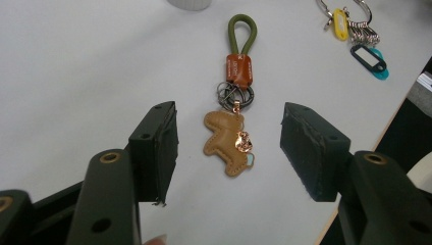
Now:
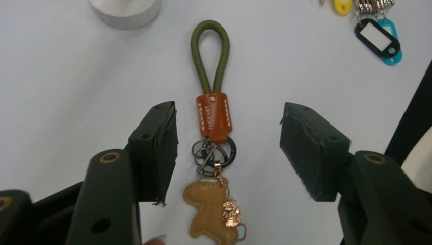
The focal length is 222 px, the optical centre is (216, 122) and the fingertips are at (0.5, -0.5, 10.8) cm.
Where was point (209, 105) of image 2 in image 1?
[236, 61]
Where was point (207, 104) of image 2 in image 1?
[235, 60]
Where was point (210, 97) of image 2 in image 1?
[238, 56]
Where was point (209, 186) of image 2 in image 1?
[227, 117]
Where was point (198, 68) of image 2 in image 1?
[231, 40]
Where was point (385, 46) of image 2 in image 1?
[375, 63]
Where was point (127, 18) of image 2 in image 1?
[187, 0]
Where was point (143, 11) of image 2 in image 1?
out of view
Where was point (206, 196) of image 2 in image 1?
[223, 123]
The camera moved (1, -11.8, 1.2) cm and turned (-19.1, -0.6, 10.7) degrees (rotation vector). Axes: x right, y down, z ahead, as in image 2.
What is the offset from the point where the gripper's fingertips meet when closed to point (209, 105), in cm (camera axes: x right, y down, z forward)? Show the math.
Same point in image 1: (236, 61)
Lens distortion: small
Corrected for the turn = (236, 61) rotated by (19.1, 0.6, -10.7) degrees = (221, -34)
Disparity in y = -34 − 105 = -139 px
Pixels from centre = -34 − 122 = -156 px
Depth = (focal length × move down − pixels from centre × move ahead) / disparity = (222 × (-11.8) − (-156) × 1.2) / (-139) = (-2619.6 − (-187.2)) / (-139) = -2432.4 / (-139) = 17.5 cm
Right of the camera = (x − centre x) × depth / focal length = (209 − 216) × 17.5 / 222 = -0.6 cm
Down from the camera = (y − centre y) × depth / focal length = (105 − 122) × 17.5 / 222 = -1.3 cm
Offset = (right, down, depth) − fingertips = (-0.6, -1.3, 17.5) − (0.5, -0.5, 10.8) = (-1.1, -0.8, 6.7) cm
Between the fingers? no
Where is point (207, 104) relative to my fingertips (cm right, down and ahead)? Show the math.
Same point in image 1: (235, 60)
Lens distortion: small
Corrected for the turn = (235, 60) rotated by (19.1, 0.6, -10.7) degrees = (219, -35)
Disparity in y = -35 − 104 = -139 px
Pixels from centre = -35 − 122 = -157 px
Depth = (focal length × move down − pixels from centre × move ahead) / disparity = (222 × (-11.8) − (-157) × 1.2) / (-139) = (-2619.6 − (-188.4)) / (-139) = -2431.2 / (-139) = 17.5 cm
Right of the camera = (x − centre x) × depth / focal length = (207 − 216) × 17.5 / 222 = -0.7 cm
Down from the camera = (y − centre y) × depth / focal length = (104 − 122) × 17.5 / 222 = -1.4 cm
Offset = (right, down, depth) − fingertips = (-0.7, -1.4, 17.5) − (0.5, -0.5, 10.8) = (-1.2, -0.9, 6.7) cm
Between the fingers? no
